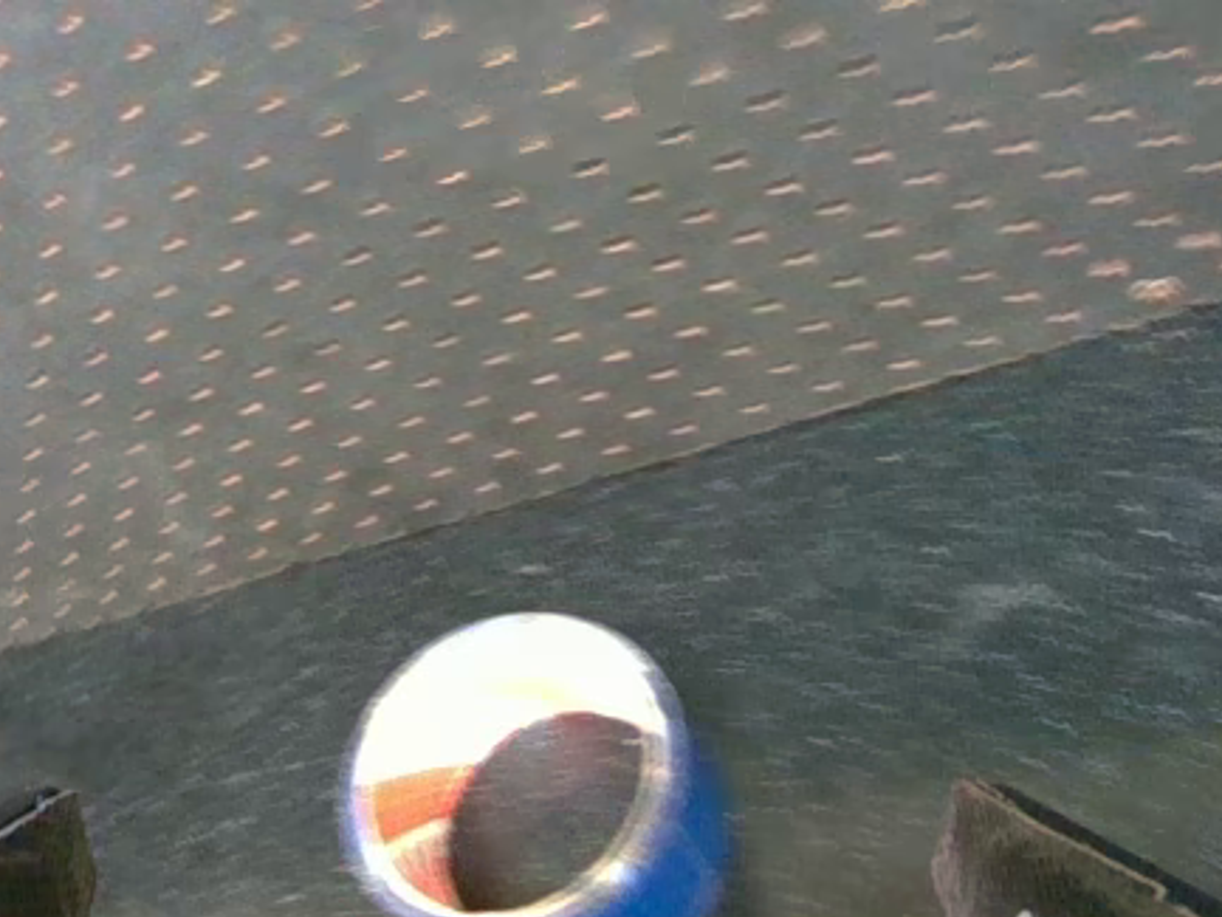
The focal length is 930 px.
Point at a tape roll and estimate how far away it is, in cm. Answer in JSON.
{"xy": [523, 675], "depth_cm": 27.5}
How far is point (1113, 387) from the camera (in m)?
0.29
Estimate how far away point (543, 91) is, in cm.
25.9
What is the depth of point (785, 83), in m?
0.26
